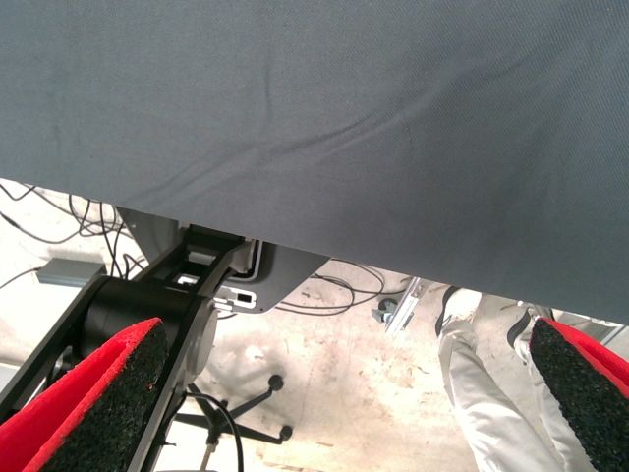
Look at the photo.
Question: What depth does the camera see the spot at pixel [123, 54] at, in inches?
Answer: I'd estimate 7.3 inches.

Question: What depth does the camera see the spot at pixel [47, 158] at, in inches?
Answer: I'd estimate 8.7 inches.

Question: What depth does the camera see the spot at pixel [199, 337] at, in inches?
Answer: I'd estimate 20.9 inches.

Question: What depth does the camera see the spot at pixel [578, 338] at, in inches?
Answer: I'd estimate 3.4 inches.

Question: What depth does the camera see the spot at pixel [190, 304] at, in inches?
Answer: I'd estimate 20.4 inches.

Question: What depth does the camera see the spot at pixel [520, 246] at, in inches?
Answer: I'd estimate 8.7 inches.

